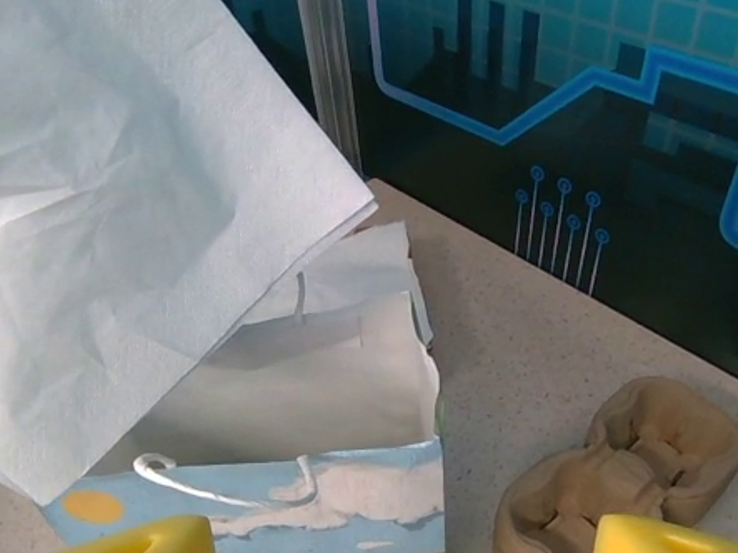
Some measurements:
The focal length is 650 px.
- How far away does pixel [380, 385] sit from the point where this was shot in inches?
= 18.0
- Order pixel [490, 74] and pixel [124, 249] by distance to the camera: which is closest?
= pixel [124, 249]
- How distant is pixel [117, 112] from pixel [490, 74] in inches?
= 21.4
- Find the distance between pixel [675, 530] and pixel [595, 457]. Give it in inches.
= 17.7
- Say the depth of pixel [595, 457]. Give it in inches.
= 19.4
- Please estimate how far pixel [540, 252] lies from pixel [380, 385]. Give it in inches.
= 15.6
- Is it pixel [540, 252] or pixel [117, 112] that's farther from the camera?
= pixel [540, 252]
